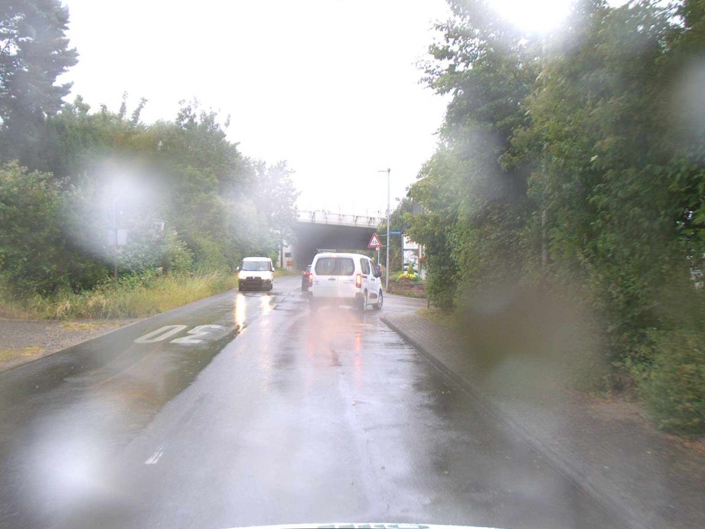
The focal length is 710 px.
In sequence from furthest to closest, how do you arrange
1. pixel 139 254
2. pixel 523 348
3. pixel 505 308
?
pixel 139 254 → pixel 505 308 → pixel 523 348

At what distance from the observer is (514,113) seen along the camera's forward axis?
10.4m

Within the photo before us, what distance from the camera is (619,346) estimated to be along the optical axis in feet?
25.0

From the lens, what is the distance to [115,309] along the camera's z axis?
62.1ft

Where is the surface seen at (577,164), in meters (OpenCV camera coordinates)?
(2.61, -1.10, 8.32)

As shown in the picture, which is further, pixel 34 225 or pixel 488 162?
pixel 34 225

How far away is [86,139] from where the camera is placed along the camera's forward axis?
31.6 metres

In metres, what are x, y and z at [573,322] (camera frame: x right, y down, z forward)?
(2.41, 0.61, 7.81)

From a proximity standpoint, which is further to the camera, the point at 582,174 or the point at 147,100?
the point at 147,100

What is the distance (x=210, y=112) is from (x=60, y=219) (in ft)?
131

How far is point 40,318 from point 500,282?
1141 centimetres

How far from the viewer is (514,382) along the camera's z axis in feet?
27.5

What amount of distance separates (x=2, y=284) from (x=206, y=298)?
12582mm

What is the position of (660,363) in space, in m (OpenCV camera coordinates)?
(2.75, 0.84, 6.43)

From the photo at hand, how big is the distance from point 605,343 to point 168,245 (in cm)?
2498

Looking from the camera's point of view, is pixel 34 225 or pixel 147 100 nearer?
pixel 34 225

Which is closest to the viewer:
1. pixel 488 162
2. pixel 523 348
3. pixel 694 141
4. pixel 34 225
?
pixel 694 141

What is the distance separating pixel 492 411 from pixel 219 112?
2122 inches

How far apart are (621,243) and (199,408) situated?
4.86m

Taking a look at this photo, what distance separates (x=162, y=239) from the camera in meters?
27.2

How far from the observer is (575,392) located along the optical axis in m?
7.66

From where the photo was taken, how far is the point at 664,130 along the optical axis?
684 centimetres

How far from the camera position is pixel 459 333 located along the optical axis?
13.8 m
